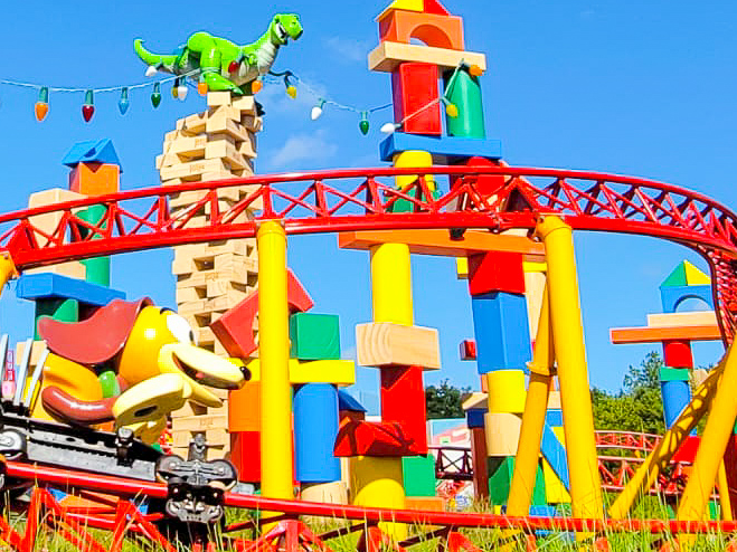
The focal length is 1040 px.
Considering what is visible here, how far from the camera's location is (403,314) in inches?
462

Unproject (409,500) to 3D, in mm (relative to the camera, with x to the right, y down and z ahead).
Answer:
(453, 2494, 11536)

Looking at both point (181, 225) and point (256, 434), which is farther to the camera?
point (256, 434)

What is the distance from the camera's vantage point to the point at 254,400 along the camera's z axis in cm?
1160

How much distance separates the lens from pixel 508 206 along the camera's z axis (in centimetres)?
1003

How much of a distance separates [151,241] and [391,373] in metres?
3.40

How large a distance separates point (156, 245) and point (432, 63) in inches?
201

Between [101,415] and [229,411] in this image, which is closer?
[101,415]

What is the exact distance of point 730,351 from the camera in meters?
9.21

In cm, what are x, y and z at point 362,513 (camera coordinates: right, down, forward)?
(-4, 141, 611)

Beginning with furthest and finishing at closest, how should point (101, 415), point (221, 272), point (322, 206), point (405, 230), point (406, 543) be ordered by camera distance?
point (221, 272) > point (405, 230) > point (322, 206) > point (101, 415) > point (406, 543)

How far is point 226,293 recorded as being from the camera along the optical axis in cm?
1546

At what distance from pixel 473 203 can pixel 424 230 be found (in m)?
2.13

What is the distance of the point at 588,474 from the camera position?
318 inches

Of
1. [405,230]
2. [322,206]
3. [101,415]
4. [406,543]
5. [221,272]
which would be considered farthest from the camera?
[221,272]

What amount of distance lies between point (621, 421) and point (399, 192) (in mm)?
28413

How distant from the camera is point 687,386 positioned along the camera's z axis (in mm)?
16069

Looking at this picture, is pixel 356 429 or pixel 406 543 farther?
pixel 356 429

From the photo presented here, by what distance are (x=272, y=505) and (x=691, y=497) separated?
381 cm

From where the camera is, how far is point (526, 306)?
42.6 ft

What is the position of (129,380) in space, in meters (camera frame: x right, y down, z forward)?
(-1.90, 0.83, 8.08)

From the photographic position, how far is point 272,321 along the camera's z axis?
7.89m

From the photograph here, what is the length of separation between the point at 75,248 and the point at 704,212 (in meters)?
6.53
